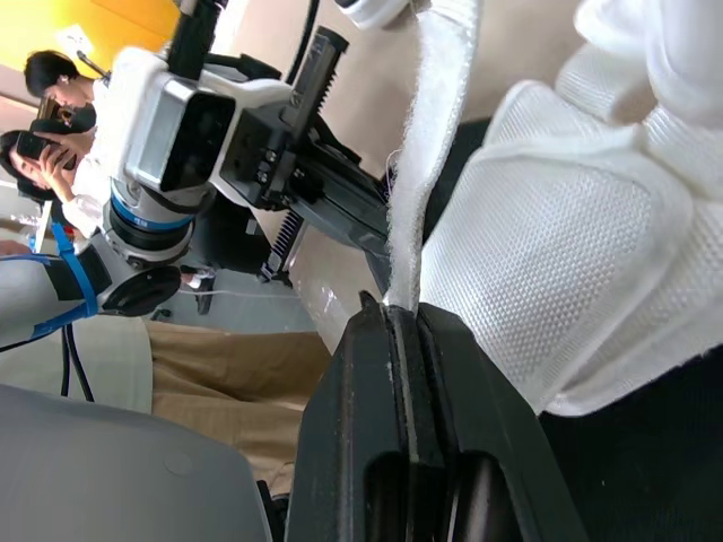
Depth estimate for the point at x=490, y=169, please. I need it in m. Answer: 0.15 m, roughly.
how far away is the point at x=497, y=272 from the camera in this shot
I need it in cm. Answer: Around 13 cm.
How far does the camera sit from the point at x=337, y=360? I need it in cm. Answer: The depth is 7 cm.
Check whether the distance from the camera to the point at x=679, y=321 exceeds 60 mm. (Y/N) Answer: Y
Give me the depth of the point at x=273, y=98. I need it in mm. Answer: Estimated at 199 mm.
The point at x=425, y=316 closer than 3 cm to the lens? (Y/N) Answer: N
